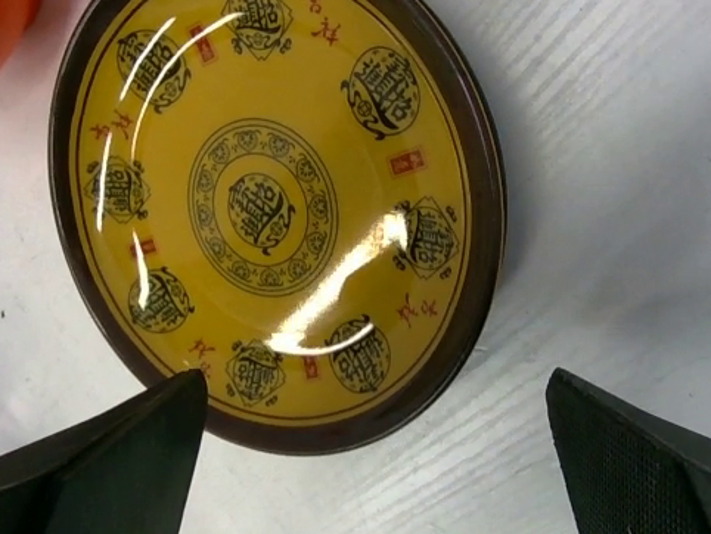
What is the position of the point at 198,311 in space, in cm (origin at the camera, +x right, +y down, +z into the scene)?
(-5.4, 1.6, 20.1)

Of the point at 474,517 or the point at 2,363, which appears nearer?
the point at 474,517

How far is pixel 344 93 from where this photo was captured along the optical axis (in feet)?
0.529

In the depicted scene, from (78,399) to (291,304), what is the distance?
0.144 metres

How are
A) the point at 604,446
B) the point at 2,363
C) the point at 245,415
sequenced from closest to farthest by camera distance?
the point at 604,446 → the point at 245,415 → the point at 2,363

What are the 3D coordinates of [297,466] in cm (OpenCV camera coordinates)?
(-2.3, 7.8, 22.2)

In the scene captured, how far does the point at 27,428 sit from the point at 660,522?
0.298 metres

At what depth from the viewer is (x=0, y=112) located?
24.4cm

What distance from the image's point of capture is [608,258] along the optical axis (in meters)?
0.156

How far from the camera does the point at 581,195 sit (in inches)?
6.11

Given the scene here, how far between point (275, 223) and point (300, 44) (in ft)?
0.170

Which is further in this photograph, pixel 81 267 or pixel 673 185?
pixel 81 267

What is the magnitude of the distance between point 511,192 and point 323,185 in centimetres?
5.4

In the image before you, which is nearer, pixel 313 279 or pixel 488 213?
pixel 488 213

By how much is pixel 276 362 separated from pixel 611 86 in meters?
0.127

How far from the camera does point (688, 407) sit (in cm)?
15.5

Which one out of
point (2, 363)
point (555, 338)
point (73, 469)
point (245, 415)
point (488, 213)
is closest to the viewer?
point (73, 469)

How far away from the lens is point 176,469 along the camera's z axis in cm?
13.2

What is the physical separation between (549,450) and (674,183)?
0.285 feet

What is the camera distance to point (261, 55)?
16.9 cm

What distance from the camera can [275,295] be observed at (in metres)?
0.187

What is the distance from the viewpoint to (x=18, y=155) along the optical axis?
24.5 cm

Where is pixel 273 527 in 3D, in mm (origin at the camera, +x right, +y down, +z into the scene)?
(-34, 108, 235)
